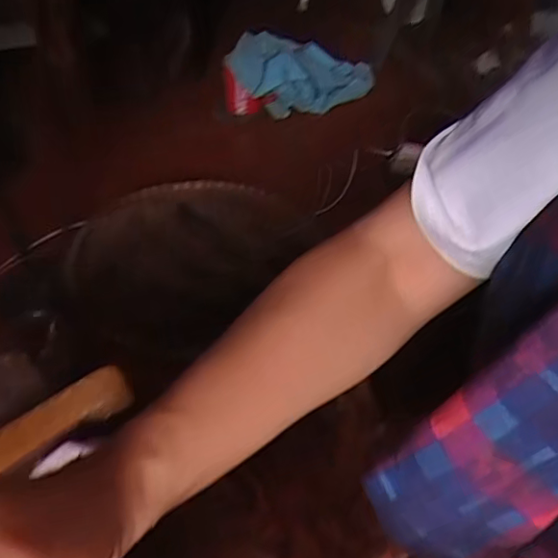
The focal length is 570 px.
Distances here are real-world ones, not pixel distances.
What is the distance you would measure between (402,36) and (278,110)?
1.137 feet

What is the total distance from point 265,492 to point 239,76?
82.3 centimetres

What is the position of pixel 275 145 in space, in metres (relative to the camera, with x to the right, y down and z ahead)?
(-0.006, -0.255, 1.086)

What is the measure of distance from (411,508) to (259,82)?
2.793 feet

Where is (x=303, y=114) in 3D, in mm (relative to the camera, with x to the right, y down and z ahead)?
(46, -308, 1057)

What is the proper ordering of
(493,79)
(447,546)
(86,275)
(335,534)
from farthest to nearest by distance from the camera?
1. (493,79)
2. (86,275)
3. (335,534)
4. (447,546)

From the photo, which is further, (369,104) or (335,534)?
(369,104)

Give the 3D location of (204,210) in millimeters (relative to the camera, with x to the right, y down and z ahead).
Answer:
(-111, -102, 841)

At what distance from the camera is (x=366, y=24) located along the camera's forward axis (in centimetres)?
128.9

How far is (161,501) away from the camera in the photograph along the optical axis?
0.225 meters

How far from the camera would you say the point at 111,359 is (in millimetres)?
635

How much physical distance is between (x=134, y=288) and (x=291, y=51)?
515 millimetres

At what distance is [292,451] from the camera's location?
32.0 cm

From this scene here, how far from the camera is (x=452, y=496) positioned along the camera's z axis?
0.789ft

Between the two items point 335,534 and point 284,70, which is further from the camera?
point 284,70

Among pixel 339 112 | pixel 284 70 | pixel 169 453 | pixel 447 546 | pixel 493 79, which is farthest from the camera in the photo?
pixel 493 79

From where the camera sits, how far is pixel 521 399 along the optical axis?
0.215 meters

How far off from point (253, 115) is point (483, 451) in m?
0.884

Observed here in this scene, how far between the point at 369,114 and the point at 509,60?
14.06 inches

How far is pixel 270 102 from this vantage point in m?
1.014

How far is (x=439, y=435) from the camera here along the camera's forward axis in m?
0.236

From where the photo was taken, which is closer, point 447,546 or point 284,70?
point 447,546

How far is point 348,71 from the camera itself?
1101 millimetres
